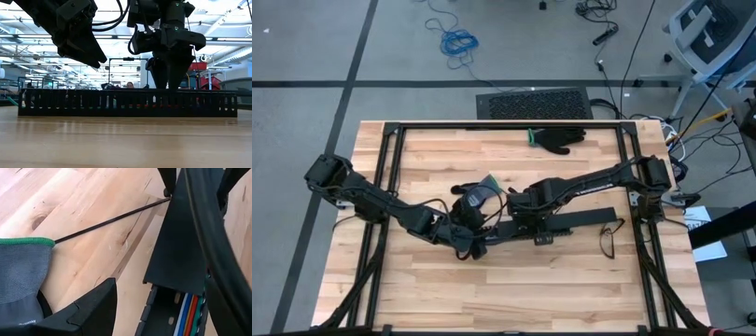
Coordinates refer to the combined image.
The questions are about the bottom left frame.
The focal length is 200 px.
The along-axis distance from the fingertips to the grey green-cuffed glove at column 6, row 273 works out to 8 cm.
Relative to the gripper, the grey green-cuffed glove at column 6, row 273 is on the left.
